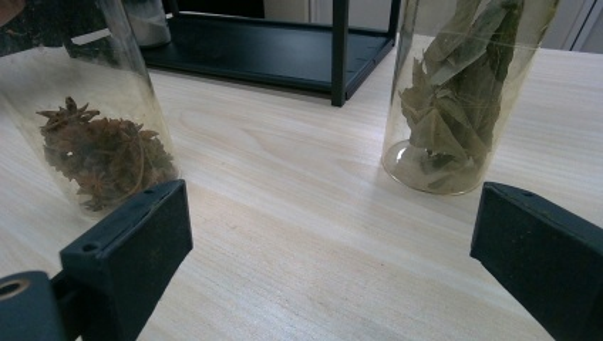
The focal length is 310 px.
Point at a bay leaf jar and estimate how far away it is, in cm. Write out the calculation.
Pixel: (455, 100)
Edge pixels: (394, 81), (514, 99)
Span in pixels = sqrt((514 - 394)^2 + (99 - 81)^2) = 121 px
Real span: about 6.0 cm
Distance from the camera = focal length * real span / span in pixels = 310 * 6.0 / 121 = 15.4 cm
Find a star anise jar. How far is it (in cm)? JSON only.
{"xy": [100, 142], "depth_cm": 15.0}
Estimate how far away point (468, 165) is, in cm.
17.3
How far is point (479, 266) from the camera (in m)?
0.146
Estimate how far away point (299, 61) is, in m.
0.352
